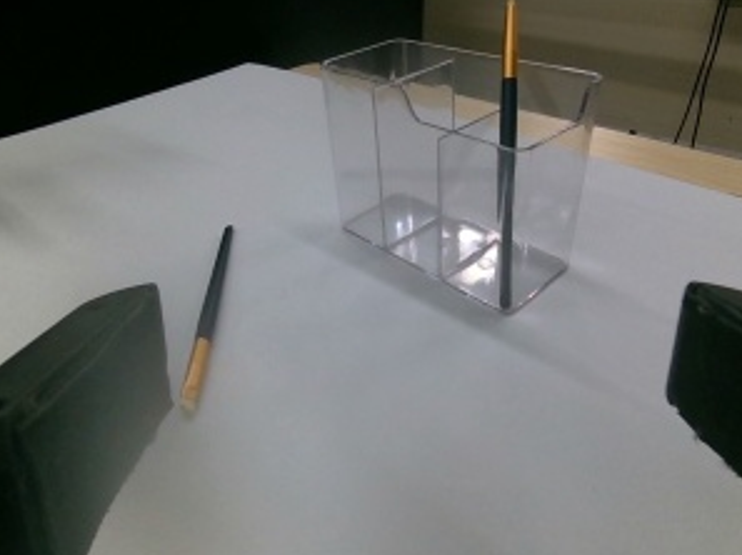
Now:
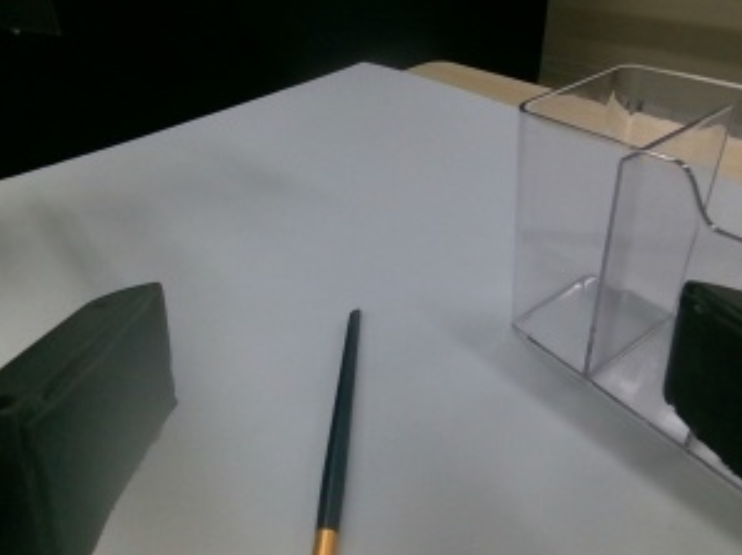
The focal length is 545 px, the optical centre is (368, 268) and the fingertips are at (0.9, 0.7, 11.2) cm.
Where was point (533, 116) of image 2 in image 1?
[330, 71]
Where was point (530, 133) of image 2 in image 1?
[330, 87]
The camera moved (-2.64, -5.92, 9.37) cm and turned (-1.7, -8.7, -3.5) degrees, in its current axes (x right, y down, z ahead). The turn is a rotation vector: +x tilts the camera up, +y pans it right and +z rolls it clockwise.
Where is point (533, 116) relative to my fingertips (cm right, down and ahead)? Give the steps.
Match in image 1: (330, 71)
Lens distortion: small
Corrected for the turn = (330, 71) rotated by (1.7, 8.7, 3.5) degrees = (426, 53)
Parallax in x = 426 - 533 = -107 px
Pixels from centre = 426 - 368 = 58 px
Depth = (focal length * move right - pixels from centre * move ahead) / parallax = (545 * (-2.64) - 58 * 9.37) / (-107) = (-1438.8 - 543.46) / (-107) = -1982.26 / (-107) = 18.5 cm
Right of the camera = (x - centre x) * depth / focal length = (533 - 368) * 18.5 / 545 = 5.6 cm
Down from the camera = (y - centre y) * depth / focal length = (116 - 268) * 18.5 / 545 = -5.2 cm
Offset = (right, down, depth) - fingertips = (5.6, -5.2, 18.5) - (0.9, 0.7, 11.2) = (4.7, -5.9, 7.3) cm
Between the fingers? no
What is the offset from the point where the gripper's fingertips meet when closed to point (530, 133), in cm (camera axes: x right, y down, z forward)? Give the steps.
Match in image 1: (330, 87)
Lens distortion: small
Corrected for the turn = (330, 87) rotated by (1.7, 8.7, 3.5) degrees = (425, 69)
Parallax in x = 425 - 530 = -105 px
Pixels from centre = 425 - 368 = 57 px
Depth = (focal length * move right - pixels from centre * move ahead) / parallax = (545 * (-2.64) - 57 * 9.37) / (-105) = (-1438.8 - 534.09) / (-105) = -1972.89 / (-105) = 18.8 cm
Right of the camera = (x - centre x) * depth / focal length = (530 - 368) * 18.8 / 545 = 5.6 cm
Down from the camera = (y - centre y) * depth / focal length = (133 - 268) * 18.8 / 545 = -4.7 cm
Offset = (right, down, depth) - fingertips = (5.6, -4.7, 18.8) - (0.9, 0.7, 11.2) = (4.7, -5.4, 7.6) cm
Between the fingers? no
